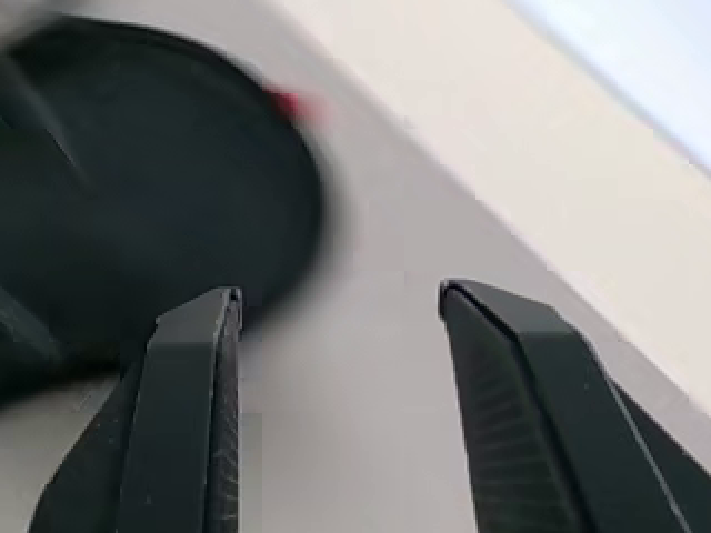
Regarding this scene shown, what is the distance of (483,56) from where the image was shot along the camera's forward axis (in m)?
0.554

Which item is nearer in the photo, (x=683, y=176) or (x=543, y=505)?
(x=543, y=505)

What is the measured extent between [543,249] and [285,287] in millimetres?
163

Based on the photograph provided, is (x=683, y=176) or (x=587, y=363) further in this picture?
(x=683, y=176)

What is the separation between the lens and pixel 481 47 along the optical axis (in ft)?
1.838

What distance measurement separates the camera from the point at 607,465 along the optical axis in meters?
0.071

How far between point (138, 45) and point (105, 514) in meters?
0.360

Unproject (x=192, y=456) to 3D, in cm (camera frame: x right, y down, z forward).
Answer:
(-1.3, 1.5, 6.8)

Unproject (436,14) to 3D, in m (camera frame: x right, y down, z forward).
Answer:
(0.050, -0.159, 0.557)

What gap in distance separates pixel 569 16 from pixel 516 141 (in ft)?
0.451

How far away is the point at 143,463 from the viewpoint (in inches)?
2.63

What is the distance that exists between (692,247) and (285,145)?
27.2 cm

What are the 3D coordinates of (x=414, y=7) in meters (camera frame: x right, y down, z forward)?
(0.036, -0.162, 0.551)

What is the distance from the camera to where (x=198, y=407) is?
0.072 m

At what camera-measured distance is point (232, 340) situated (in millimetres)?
90

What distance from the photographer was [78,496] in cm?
6.6

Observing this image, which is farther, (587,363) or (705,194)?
(705,194)

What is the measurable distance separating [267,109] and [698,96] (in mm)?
316

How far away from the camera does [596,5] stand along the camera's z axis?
0.588 m

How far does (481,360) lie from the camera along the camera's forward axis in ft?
0.298

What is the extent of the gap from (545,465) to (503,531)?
15 mm
